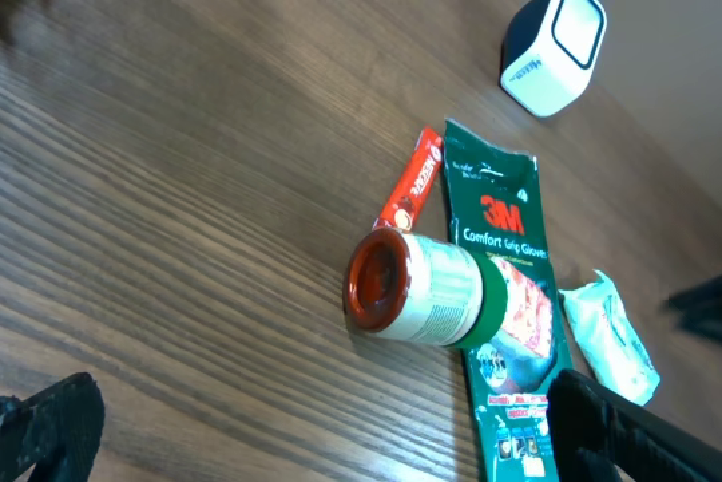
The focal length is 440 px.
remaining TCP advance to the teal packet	31.3 cm
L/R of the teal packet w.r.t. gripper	Right
